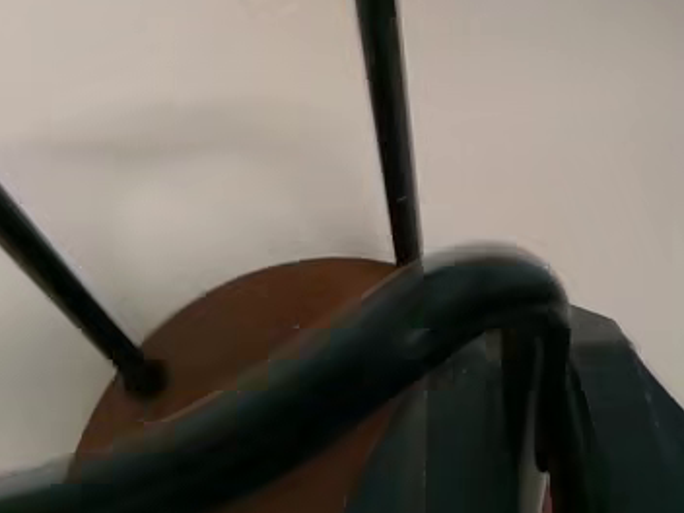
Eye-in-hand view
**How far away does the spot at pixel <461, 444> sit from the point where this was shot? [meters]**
0.068 meters

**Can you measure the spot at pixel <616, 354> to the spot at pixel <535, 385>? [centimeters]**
0.9 centimeters

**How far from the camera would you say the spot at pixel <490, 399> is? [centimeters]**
7.3 centimeters

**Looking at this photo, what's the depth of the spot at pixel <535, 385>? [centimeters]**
7.9 centimeters

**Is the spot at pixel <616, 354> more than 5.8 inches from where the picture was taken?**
no

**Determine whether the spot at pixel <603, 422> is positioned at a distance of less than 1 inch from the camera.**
no

